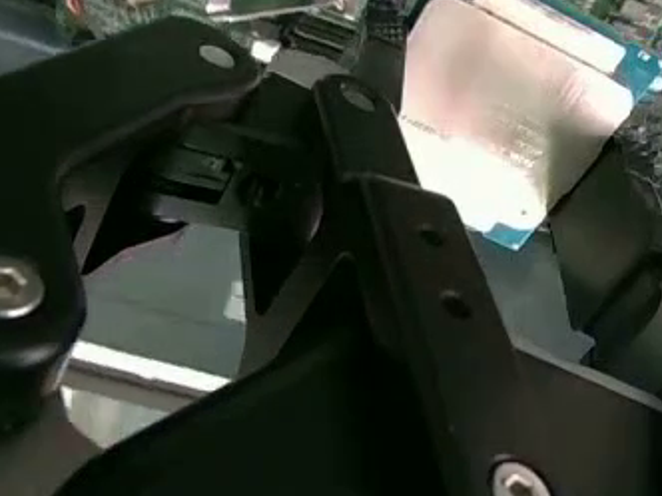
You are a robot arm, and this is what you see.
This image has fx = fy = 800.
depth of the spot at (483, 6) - 5.1 inches
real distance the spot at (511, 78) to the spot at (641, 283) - 1.7 inches
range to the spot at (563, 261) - 5.8 inches
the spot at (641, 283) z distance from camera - 4.8 inches
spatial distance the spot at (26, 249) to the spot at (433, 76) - 3.5 inches
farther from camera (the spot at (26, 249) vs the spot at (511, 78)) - the spot at (511, 78)
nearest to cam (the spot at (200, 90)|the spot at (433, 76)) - the spot at (200, 90)
